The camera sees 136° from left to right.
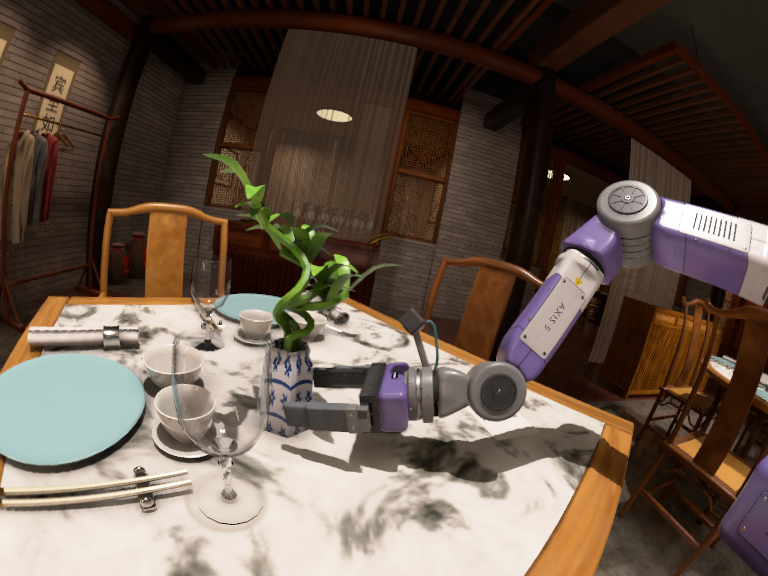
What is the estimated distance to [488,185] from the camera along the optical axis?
4135 millimetres

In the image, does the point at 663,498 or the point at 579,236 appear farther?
the point at 663,498

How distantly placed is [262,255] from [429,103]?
3427 mm

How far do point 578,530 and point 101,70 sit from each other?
421.3 centimetres

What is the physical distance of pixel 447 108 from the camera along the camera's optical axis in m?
3.87

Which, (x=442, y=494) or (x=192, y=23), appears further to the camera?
(x=192, y=23)

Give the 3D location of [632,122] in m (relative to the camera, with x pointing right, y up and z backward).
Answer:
(2.832, 1.886, -2.560)

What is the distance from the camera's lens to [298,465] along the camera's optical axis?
0.32 m

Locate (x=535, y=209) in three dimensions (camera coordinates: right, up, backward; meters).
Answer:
(1.363, 0.706, -2.625)

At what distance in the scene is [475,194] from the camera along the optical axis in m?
4.14

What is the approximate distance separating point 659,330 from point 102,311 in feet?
12.25

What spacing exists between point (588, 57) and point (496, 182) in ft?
7.11

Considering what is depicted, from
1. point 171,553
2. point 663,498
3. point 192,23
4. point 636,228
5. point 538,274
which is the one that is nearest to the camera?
point 171,553

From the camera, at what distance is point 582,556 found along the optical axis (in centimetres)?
20.5

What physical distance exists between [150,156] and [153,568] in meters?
4.68

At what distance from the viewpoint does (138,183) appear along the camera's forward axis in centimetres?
314.5

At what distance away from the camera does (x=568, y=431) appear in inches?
18.47

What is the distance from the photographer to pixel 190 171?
12.195 feet

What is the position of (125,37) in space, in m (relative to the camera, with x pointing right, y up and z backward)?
(-2.735, 2.650, -1.862)

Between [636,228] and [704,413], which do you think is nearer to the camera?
[636,228]

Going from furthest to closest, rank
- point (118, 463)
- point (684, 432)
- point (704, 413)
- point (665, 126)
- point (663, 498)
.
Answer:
1. point (665, 126)
2. point (684, 432)
3. point (704, 413)
4. point (663, 498)
5. point (118, 463)

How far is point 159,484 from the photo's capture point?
8.66 inches

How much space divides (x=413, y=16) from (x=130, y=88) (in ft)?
9.77
